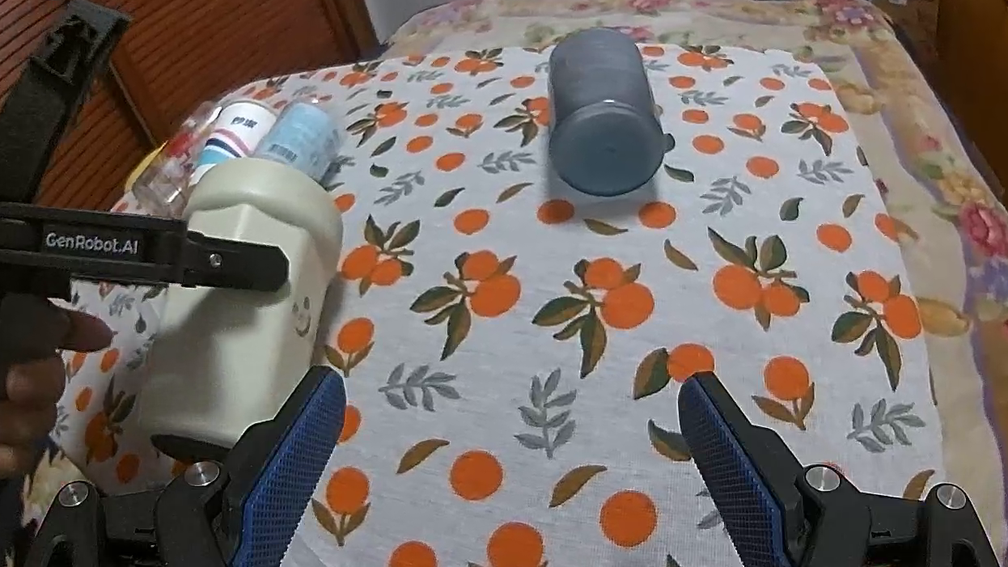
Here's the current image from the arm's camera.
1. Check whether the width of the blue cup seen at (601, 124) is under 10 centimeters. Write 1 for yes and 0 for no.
1
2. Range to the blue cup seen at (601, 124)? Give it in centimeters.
24.7 centimeters
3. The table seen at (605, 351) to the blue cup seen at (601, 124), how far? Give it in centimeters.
11.3 centimeters
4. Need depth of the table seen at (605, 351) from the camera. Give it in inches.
8.3 inches
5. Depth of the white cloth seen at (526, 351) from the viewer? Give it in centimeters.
21.9 centimeters
